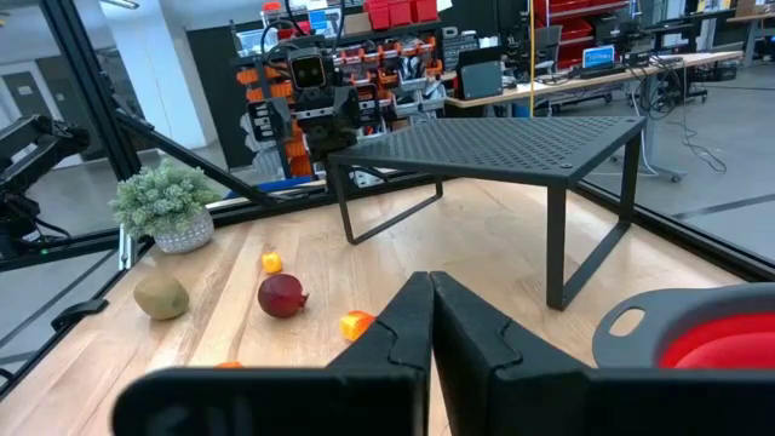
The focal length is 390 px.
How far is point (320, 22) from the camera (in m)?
2.32
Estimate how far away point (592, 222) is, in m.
0.52
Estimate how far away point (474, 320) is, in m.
0.07
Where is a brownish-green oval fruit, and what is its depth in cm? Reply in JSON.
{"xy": [160, 291], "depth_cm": 45.6}
